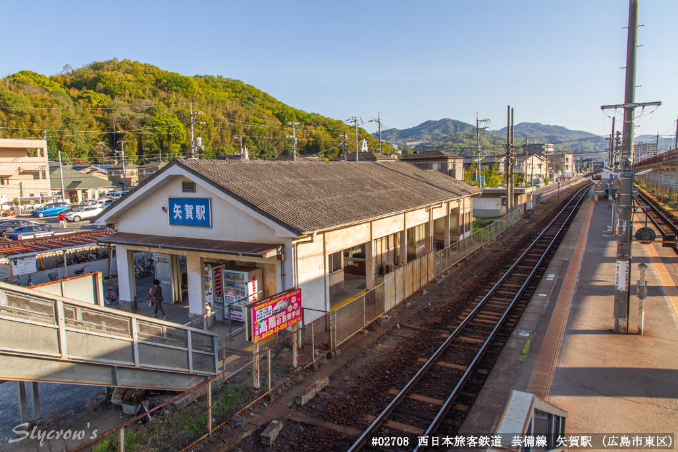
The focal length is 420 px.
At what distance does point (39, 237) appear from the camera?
24.9 metres

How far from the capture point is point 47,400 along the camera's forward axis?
406 inches

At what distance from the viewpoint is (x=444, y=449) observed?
7835mm

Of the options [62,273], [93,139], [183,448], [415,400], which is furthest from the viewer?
[93,139]

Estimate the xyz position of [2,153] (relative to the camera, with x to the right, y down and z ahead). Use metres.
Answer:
(-40.47, -8.75, 51.01)

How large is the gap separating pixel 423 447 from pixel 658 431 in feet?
14.0

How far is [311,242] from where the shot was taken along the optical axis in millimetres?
12627

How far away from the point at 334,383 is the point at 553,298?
10.1 metres

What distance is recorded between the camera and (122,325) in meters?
8.45

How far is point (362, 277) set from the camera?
20.4 meters

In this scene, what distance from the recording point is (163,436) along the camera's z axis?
8.02 metres

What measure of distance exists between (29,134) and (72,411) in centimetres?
7376

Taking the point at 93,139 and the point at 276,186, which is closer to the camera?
the point at 276,186

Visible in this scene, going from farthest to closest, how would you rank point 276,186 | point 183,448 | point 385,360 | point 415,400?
point 276,186, point 385,360, point 415,400, point 183,448

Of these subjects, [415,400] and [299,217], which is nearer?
[415,400]

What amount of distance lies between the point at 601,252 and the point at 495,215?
18.6 metres

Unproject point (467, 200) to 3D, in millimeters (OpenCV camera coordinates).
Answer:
(8542, -1687, 28168)

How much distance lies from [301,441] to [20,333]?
5.12 m

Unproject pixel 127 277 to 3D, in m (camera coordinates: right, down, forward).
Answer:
(-7.87, 1.90, 15.74)

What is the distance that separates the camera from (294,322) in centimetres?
1107

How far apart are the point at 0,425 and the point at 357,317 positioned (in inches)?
350

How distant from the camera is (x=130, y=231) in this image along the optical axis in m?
16.0

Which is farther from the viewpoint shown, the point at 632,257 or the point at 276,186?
the point at 632,257
